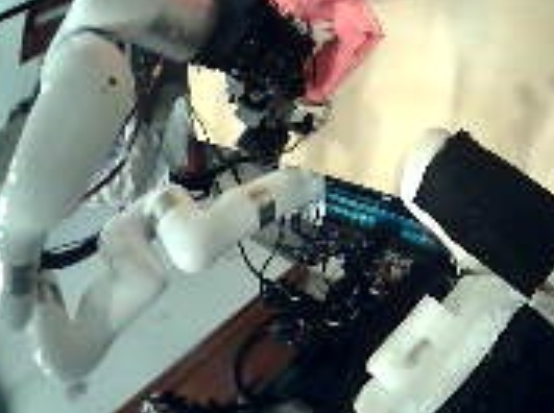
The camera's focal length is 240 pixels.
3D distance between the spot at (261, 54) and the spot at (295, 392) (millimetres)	735
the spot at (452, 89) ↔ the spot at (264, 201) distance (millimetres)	354
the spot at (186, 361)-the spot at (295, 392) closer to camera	spot at (295, 392)
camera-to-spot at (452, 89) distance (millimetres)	216
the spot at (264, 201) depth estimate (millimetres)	447
